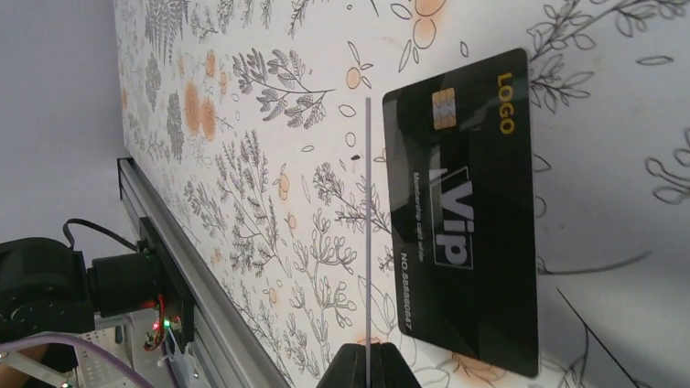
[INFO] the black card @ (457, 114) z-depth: 113 mm.
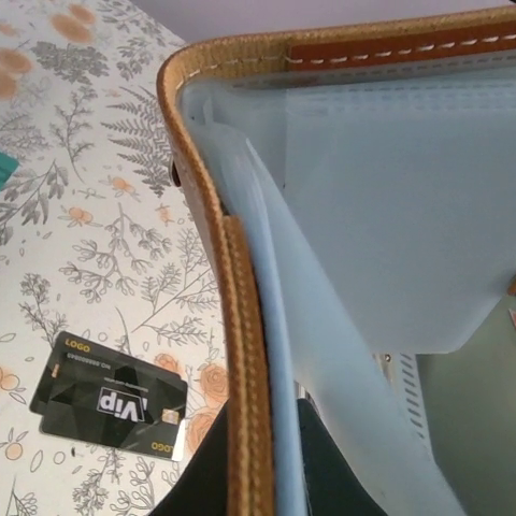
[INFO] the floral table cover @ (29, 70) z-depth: 406 mm.
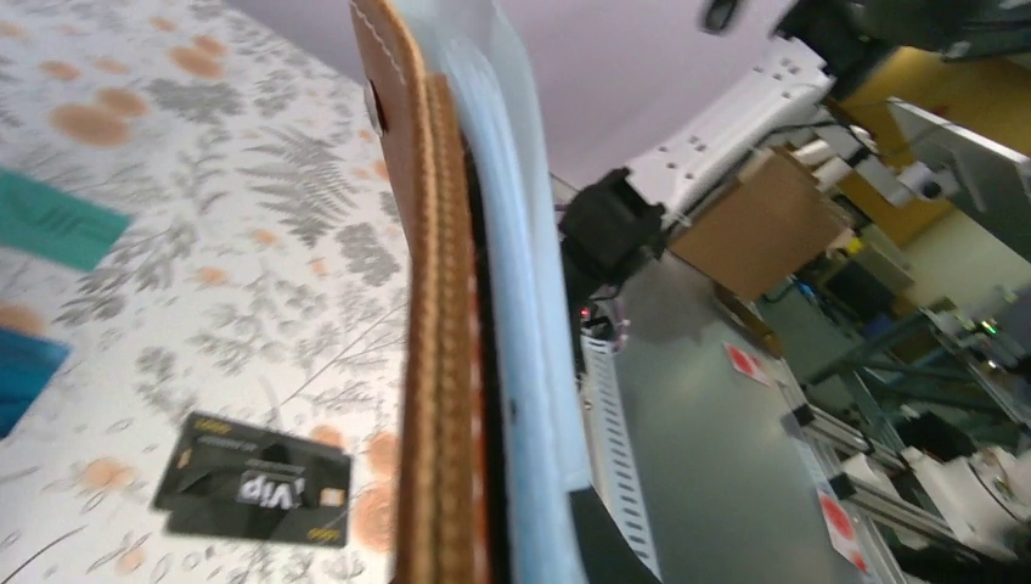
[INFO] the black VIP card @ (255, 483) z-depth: 272 mm.
